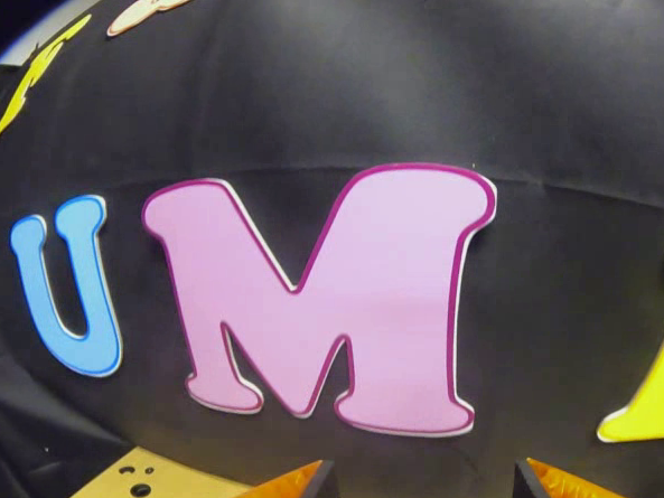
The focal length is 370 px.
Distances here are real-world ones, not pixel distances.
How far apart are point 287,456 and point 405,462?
165 mm

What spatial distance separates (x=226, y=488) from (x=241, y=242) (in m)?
0.623

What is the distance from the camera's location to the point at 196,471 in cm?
62.7

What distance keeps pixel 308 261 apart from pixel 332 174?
0.086m

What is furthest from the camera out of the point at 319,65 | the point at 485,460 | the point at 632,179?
the point at 485,460

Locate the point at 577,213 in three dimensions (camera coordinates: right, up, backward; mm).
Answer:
(184, 40, -232)

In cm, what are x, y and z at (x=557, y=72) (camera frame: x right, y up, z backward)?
(16.0, 17.5, -21.6)

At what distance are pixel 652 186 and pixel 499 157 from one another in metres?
0.133

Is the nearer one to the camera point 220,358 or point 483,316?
point 483,316

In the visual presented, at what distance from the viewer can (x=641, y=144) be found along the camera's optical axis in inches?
7.87

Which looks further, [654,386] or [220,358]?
[220,358]

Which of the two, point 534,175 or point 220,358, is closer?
point 534,175

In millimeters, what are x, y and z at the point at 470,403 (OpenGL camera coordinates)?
(130, -168, -298)

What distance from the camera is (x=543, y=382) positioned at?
0.269m

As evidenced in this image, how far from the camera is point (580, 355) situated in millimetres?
251

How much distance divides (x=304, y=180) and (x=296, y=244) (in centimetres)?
6.2

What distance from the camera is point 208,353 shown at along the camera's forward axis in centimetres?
38.1

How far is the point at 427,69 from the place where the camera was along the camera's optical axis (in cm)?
25.3

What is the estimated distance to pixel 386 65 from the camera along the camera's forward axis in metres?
0.262

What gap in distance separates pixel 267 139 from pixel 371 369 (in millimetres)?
258

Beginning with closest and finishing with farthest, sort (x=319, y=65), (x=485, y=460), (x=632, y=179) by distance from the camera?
1. (x=632, y=179)
2. (x=319, y=65)
3. (x=485, y=460)

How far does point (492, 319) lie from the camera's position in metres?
0.273

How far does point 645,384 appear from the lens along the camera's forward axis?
8.95 inches
